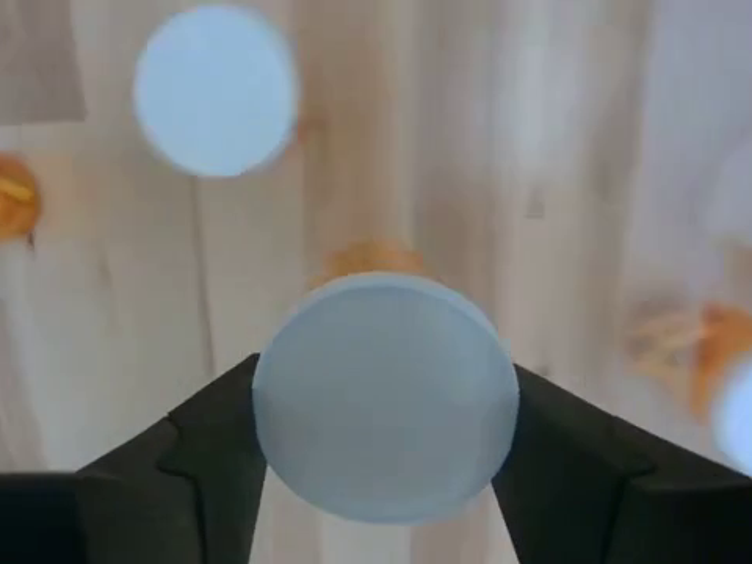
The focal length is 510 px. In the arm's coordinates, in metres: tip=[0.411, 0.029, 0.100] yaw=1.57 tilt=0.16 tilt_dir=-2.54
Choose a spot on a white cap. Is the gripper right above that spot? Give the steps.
White cap: pixel (386, 415)
Where the gripper would land: (374, 371)
Error right in the image ≈ 0.002 m
Error up in the image ≈ 0.003 m
Image right, in the arm's axes = (cos(yaw), sin(yaw)) = (cos(1.57), sin(1.57)) = (0.001, 1.000)
Image up, in the arm's axes = (-sin(yaw), cos(yaw)) = (-1.000, 0.001)
Move = error right * image right + error up * image up = 0.002 * (0.001, 1.000) + 0.003 * (-1.000, 0.001) = (-0.003, 0.002) m
New position = tip + move = (0.411, 0.029) + (-0.003, 0.002) = (0.408, 0.031) m
Distance to move = sqrt((-0.003)^2 + 0.002^2) = 0.004 m
Lined up (within 0.02 m)? 0.004 < 0.02, so yes
